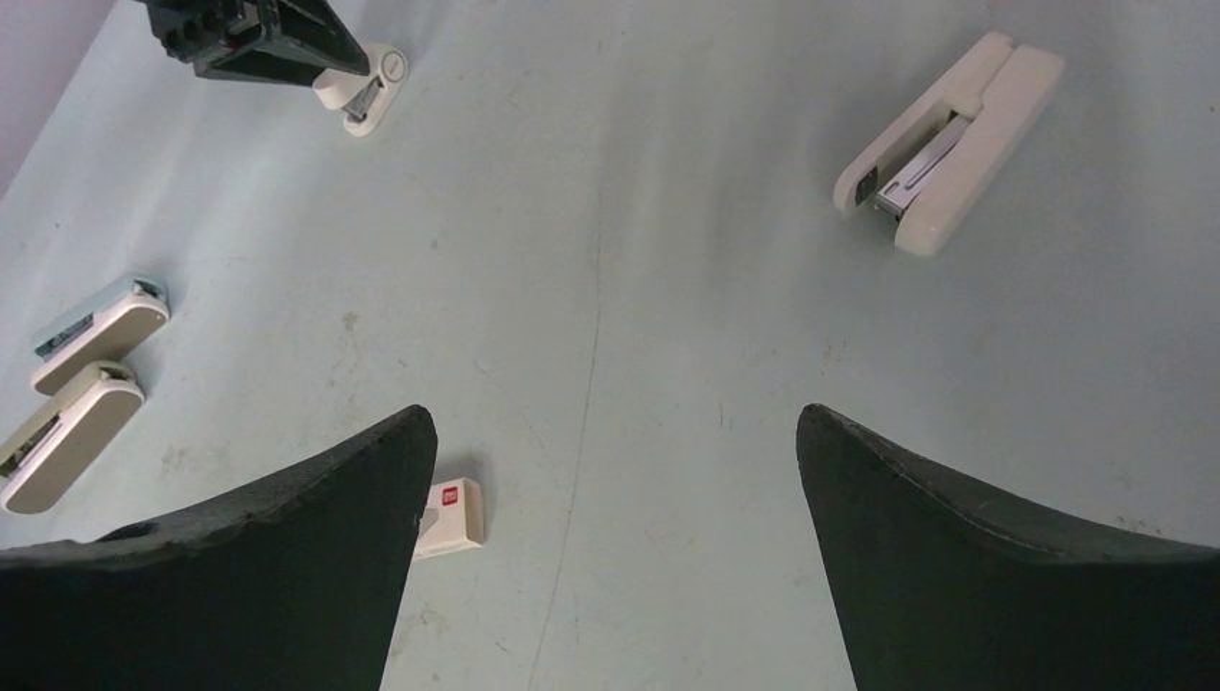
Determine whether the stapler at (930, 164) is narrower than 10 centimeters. yep
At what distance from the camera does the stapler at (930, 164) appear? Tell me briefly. 26.8 centimeters.
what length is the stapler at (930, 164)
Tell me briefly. Best guess, 9.5 centimeters.
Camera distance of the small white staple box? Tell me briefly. 29.1 centimeters or so.
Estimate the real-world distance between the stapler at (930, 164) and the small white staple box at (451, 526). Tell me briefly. Straight line: 27.0 centimeters.
